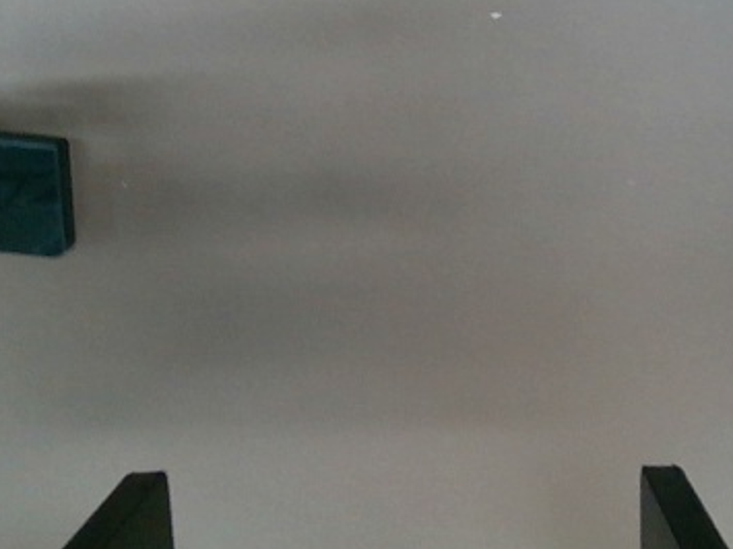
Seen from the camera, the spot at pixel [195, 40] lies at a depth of 51 centimetres.
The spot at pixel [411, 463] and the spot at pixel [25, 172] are 34 centimetres apart.
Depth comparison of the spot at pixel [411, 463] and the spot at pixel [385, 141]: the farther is the spot at pixel [411, 463].
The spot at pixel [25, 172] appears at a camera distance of 56 centimetres.
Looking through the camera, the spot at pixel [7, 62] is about 54 centimetres away.
